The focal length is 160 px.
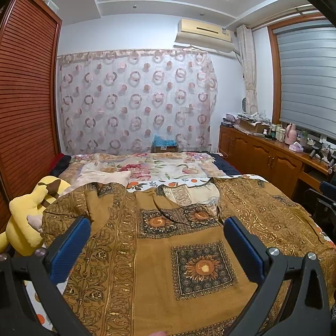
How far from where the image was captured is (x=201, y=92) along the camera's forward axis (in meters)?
2.102

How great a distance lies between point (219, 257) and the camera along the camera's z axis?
9.54 inches

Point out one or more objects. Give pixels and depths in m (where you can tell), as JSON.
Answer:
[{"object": "bed", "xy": [159, 165], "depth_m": 1.370}, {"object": "plush toy", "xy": [26, 220]}, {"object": "brown patterned garment", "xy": [166, 248], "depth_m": 0.262}]

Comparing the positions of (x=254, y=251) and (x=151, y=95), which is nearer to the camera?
(x=254, y=251)

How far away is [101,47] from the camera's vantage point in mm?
1576

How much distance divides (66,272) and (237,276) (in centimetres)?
25.4

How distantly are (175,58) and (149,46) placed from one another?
16.15 inches

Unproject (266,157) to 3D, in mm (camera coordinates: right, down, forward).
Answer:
(1062, -114, 1463)

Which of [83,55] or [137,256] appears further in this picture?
[83,55]

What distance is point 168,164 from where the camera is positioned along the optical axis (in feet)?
4.571

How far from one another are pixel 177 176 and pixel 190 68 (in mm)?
1697

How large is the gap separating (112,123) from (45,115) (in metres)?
1.179

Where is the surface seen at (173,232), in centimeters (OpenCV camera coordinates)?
(1.2, 13.1, 30.3)

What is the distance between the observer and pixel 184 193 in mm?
438

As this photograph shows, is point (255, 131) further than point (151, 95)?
No

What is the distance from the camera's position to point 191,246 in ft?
0.875

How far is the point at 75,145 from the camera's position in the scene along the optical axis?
2016 mm

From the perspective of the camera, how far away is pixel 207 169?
1.309 meters
